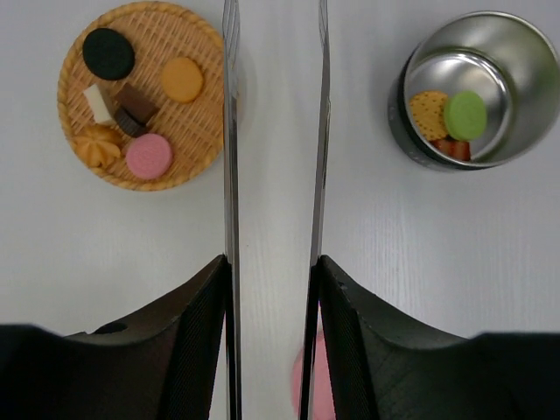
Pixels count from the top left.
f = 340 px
The gap between the jaw tips and the food at (96, 144) is about 25 cm.
Lining my fingers up with the green cookie at (465, 117) takes a sideways move of 17 cm right.
The lateral move that lines the hand up with the yellow cookie at (181, 74) is 9 cm left.
In the gripper's forward direction, the gap from the tips to the yellow cookie at (181, 74) measures 22 cm.
